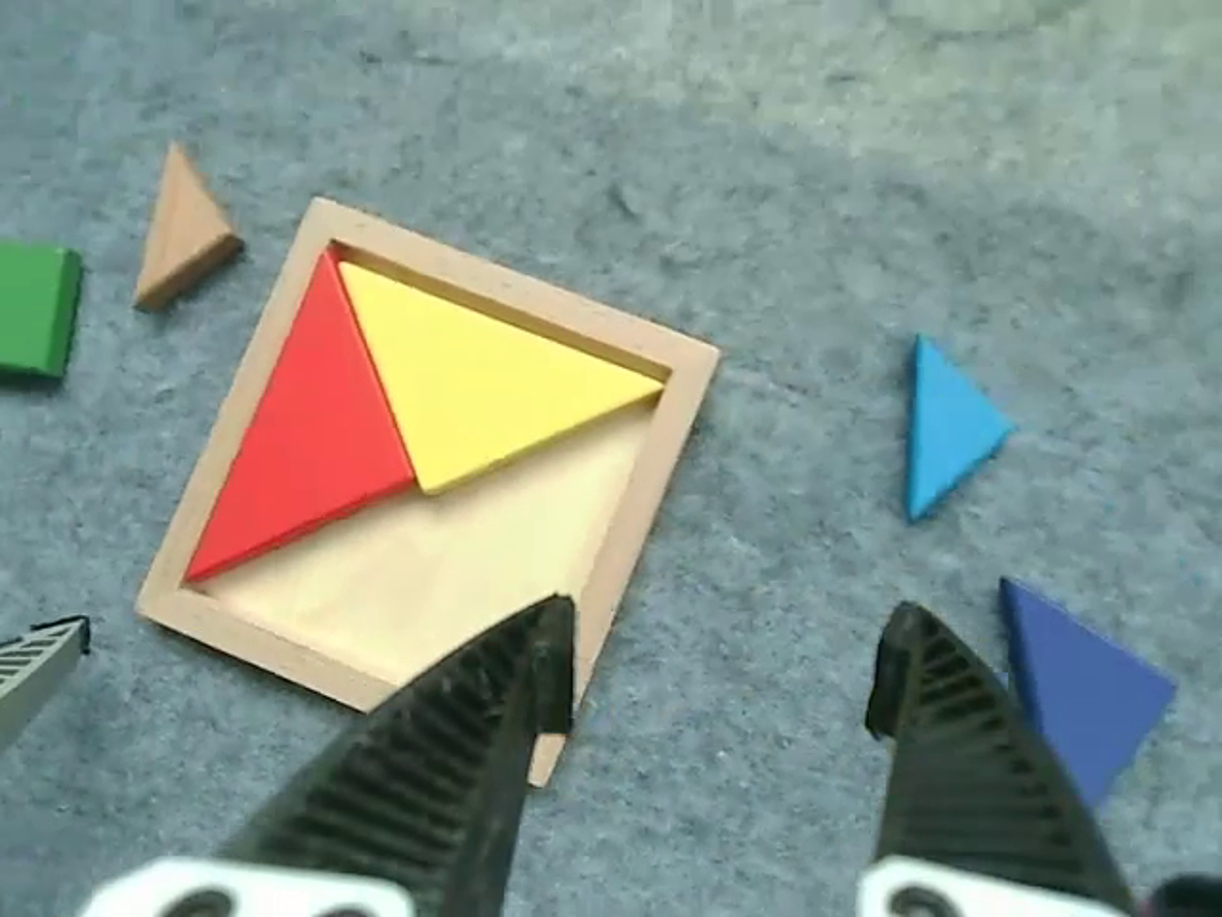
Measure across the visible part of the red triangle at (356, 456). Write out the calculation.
Actual size ≈ 4.7 cm
Edges: (255, 414), (413, 481)
Size in pixels = √((413 − 255)² + (481 − 414)²) = 172 px
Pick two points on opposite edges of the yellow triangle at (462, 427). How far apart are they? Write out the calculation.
Actual size ≈ 4.7 cm
Edges: (438, 490), (502, 324)
Size in pixels = √((502 − 438)² + (490 − 324)²) = 178 px
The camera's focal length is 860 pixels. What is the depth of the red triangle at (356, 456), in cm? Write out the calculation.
Distance from the camera = focal length × actual size / size in pixels = 860 × 4.7 / 172 = 23.5 cm
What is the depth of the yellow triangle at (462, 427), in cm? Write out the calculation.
Distance from the camera = focal length × actual size / size in pixels = 860 × 4.7 / 178 = 22.7 cm
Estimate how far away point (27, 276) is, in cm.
24.2
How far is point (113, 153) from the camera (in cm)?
25.3
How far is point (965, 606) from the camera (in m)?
0.219
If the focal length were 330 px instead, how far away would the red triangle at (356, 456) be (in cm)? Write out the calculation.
Distance from the camera = focal length × actual size / size in pixels = 330 × 4.7 / 172 = 9.0 cm
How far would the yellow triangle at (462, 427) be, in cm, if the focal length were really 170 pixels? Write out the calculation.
Distance from the camera = focal length × actual size / size in pixels = 170 × 4.7 / 178 = 4.5 cm
